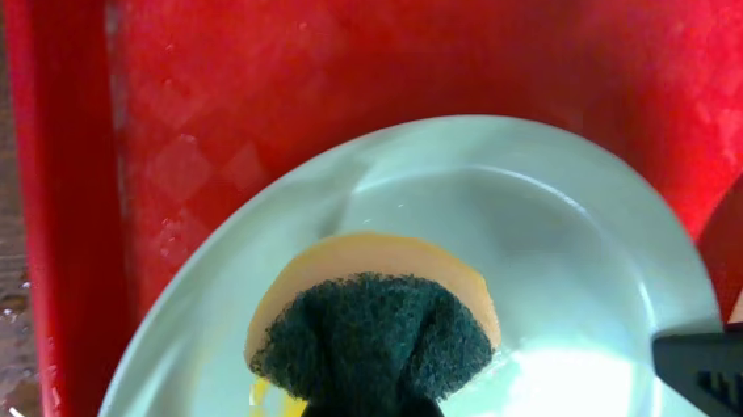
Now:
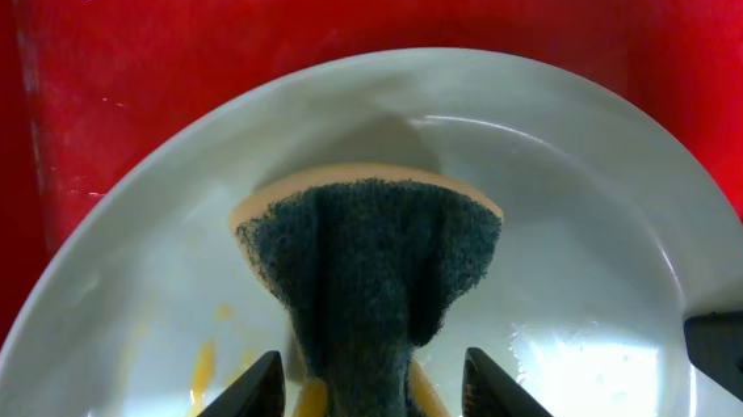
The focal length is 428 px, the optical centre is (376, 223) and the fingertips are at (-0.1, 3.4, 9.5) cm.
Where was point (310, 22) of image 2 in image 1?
[362, 75]
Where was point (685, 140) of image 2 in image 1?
[656, 183]
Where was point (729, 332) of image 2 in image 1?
[687, 352]
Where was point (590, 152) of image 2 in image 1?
[584, 195]
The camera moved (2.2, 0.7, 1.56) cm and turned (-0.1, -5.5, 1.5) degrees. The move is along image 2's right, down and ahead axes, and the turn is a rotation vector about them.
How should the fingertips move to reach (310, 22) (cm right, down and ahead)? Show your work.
Same point in image 1: (362, 75)
Lens distortion: small
Without the rotation = (362, 75) rotated by (0.1, 5.5, -1.5) degrees = (399, 74)
Shift in x = 399 − 310 = 89 px
Pixels from centre = 399 − 376 = 23 px
Depth = (focal length × move right − pixels from centre × move ahead) / shift = (428 × 2.2 − 23 × 1.56) / 89 = (941.6 − 35.88) / 89 = 905.72 / 89 = 10.2 cm
Right of the camera = (x − centre x) × depth / focal length = (310 − 376) × 10.2 / 428 = -1.6 cm
Down from the camera = (y − centre y) × depth / focal length = (22 − 223) × 10.2 / 428 = -4.8 cm
From the fingertips = (right, down, depth) − fingertips = (-1.6, -4.8, 10.2) − (-0.1, 3.4, 9.5) = (-1.5, -8.2, 0.7) cm
Would closing now pinch that exact spot? no
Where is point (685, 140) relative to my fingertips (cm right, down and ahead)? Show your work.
Same point in image 1: (656, 183)
Lens distortion: small
Without the rotation = (656, 183) rotated by (0.1, 5.5, -1.5) degrees = (718, 171)
Shift in x = 718 − 685 = 33 px
Pixels from centre = 718 − 376 = 342 px
Depth = (focal length × move right − pixels from centre × move ahead) / shift = (428 × 2.2 − 342 × 1.56) / 33 = (941.6 − 533.52) / 33 = 408.08 / 33 = 12.4 cm
Right of the camera = (x − centre x) × depth / focal length = (685 − 376) × 12.4 / 428 = 9.0 cm
Down from the camera = (y − centre y) × depth / focal length = (140 − 223) × 12.4 / 428 = -2.4 cm
From the fingertips = (right, down, depth) − fingertips = (9.0, -2.4, 12.4) − (-0.1, 3.4, 9.5) = (9.1, -5.8, 2.9) cm
Would closing now pinch that exact spot? no
